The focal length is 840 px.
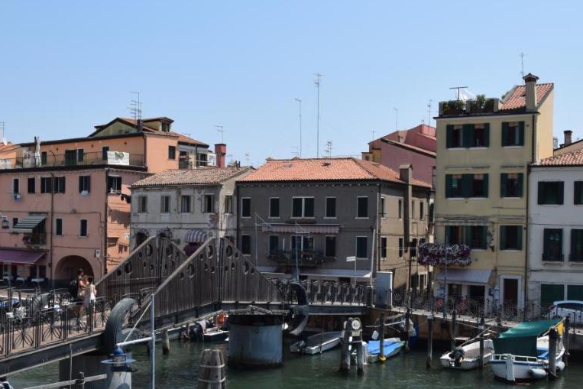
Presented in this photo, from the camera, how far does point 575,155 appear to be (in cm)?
4540

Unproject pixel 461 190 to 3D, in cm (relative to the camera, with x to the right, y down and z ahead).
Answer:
(959, -19, 4797)

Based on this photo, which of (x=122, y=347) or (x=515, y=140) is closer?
(x=122, y=347)

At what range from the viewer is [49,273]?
206ft

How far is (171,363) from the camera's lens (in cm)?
4021

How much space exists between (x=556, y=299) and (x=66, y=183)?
1397 inches

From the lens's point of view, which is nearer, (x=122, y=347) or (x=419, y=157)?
(x=122, y=347)

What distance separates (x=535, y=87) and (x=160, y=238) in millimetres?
22030

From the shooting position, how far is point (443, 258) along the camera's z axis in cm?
4715

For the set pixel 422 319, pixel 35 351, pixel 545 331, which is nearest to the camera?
pixel 35 351

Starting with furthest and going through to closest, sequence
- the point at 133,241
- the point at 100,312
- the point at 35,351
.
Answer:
the point at 133,241 → the point at 100,312 → the point at 35,351

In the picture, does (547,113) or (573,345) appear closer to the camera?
(573,345)

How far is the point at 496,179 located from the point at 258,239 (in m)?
15.6

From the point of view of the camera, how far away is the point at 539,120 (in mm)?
45987

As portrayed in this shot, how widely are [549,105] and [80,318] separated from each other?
30.3 metres

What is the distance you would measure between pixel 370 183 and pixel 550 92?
11.3 m

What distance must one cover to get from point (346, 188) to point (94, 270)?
2064cm

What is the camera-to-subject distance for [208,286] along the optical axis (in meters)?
38.0

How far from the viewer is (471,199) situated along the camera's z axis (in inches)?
1871

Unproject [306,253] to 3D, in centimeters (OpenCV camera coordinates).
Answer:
(93, 363, 5169)

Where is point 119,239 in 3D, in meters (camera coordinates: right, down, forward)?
(-12.42, 3.25, 60.10)

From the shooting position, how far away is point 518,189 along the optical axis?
4628 centimetres

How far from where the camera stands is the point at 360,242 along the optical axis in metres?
50.8
